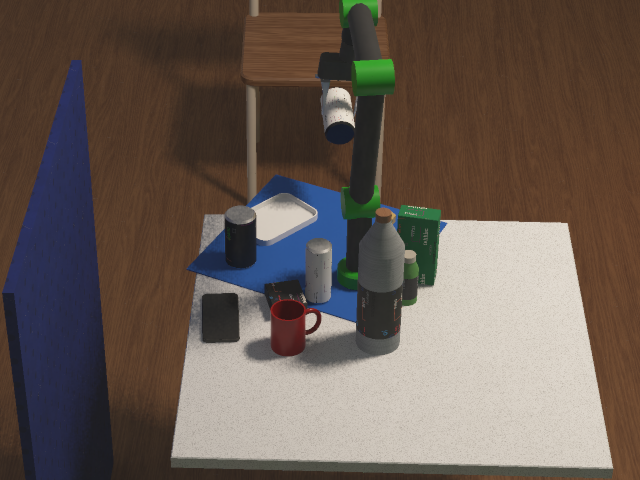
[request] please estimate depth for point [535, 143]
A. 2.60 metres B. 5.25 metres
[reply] B
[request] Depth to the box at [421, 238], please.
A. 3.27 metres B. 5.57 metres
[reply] A
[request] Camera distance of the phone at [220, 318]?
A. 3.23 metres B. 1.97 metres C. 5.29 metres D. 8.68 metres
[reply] A
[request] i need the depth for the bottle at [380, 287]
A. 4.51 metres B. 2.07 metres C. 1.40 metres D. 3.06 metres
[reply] D
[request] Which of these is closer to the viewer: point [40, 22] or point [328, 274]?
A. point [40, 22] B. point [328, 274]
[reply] B
